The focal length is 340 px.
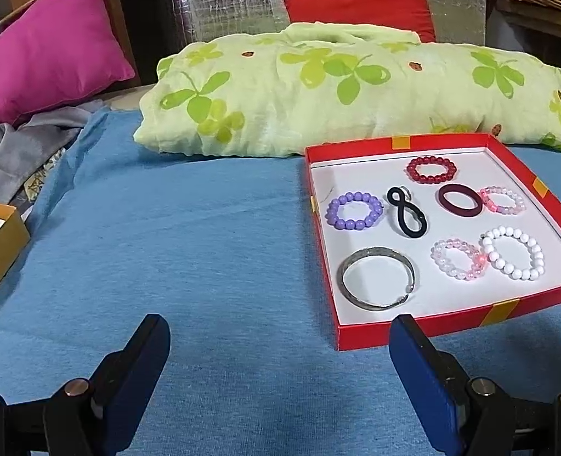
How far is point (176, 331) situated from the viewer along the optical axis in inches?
10.23

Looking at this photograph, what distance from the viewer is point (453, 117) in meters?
0.394

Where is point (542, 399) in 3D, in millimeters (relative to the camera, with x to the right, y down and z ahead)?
(184, 120, 159)

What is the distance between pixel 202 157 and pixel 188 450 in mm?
410

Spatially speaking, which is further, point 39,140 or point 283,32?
point 283,32

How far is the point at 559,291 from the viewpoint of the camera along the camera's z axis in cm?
19.6

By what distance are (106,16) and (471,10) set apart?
1030 millimetres

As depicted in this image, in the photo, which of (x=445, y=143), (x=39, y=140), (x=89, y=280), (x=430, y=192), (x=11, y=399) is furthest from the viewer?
(x=39, y=140)

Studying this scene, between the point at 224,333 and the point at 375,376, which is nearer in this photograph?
the point at 375,376

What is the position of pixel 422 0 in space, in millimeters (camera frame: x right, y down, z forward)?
(415, -661, 750)

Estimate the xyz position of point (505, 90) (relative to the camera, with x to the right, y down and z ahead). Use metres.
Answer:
(0.324, -0.198, 0.374)

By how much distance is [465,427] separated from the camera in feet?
0.201

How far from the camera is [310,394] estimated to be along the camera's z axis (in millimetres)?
205

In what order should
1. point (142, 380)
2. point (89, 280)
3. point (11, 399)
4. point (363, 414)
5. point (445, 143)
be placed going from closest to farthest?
point (142, 380) < point (363, 414) < point (11, 399) < point (89, 280) < point (445, 143)

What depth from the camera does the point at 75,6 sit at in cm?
57.3

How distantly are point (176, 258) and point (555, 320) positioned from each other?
1.180 feet

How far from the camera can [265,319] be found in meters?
0.260

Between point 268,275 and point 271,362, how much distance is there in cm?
8.7

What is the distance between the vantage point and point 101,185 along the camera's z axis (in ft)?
1.607

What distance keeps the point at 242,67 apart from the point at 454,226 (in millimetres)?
357

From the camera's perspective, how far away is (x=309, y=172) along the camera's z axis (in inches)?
14.68

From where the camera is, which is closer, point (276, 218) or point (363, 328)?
point (363, 328)

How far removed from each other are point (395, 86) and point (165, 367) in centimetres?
41.3
